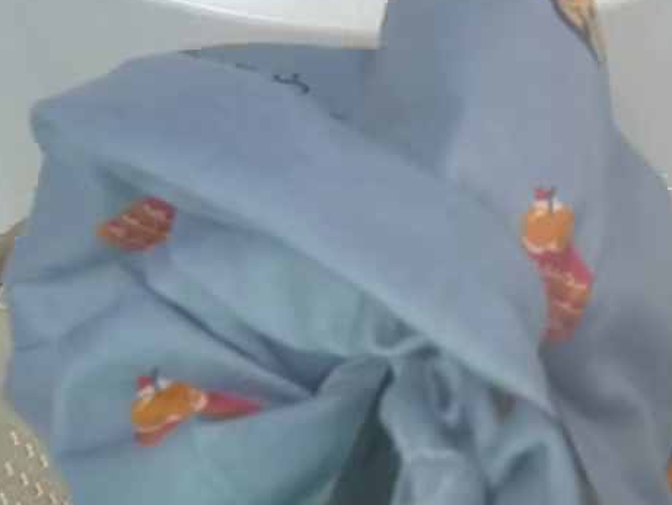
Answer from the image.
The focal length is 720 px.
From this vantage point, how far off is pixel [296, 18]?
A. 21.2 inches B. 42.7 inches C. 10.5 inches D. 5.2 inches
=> C. 10.5 inches
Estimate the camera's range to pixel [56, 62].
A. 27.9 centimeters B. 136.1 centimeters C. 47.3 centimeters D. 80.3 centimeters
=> A. 27.9 centimeters
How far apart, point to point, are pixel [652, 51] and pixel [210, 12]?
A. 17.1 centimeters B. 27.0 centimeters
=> A. 17.1 centimeters
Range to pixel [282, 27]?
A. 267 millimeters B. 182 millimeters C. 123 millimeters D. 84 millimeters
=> A. 267 millimeters
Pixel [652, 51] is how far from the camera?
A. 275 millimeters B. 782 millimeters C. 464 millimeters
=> A. 275 millimeters
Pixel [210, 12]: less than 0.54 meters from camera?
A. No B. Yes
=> B. Yes
